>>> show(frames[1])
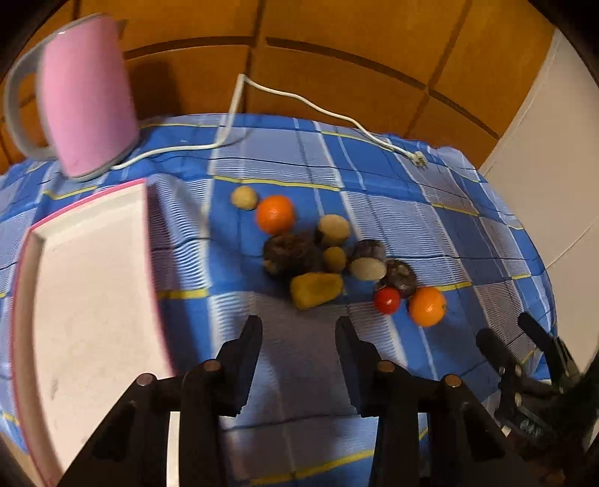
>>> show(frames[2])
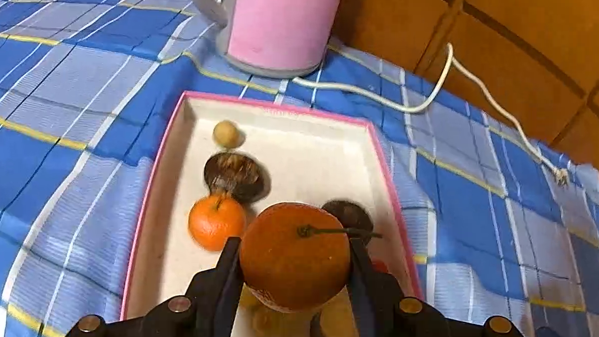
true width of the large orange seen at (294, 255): 0.037 meters
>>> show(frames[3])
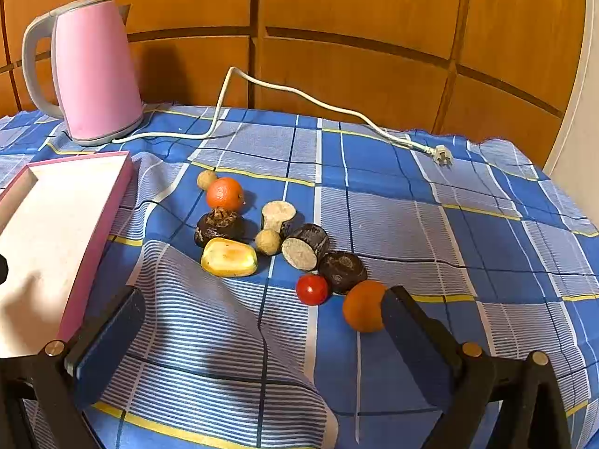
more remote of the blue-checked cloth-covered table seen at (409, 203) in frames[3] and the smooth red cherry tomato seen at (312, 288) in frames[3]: The blue-checked cloth-covered table
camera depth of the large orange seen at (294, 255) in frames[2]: 0.094 meters
